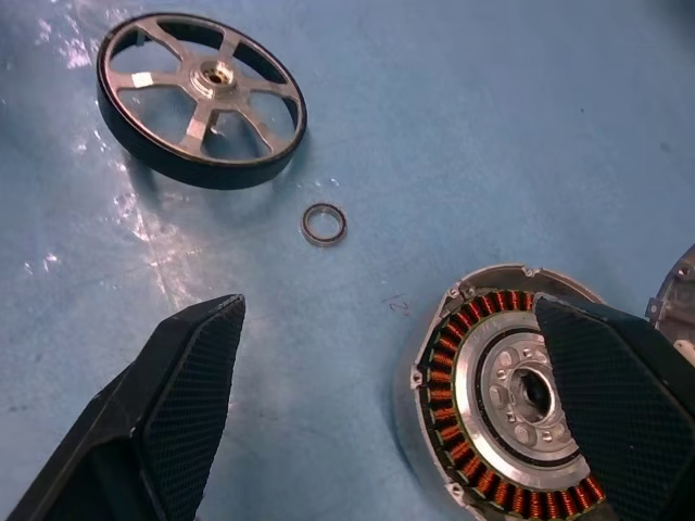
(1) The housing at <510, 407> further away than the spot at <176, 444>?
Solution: Yes.
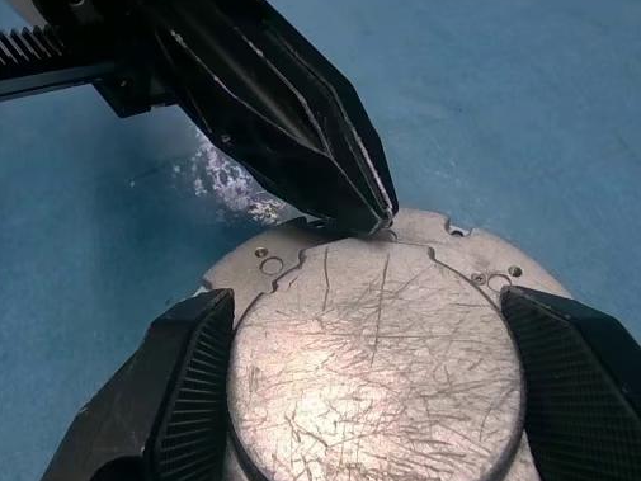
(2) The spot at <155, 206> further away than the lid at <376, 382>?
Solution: Yes.
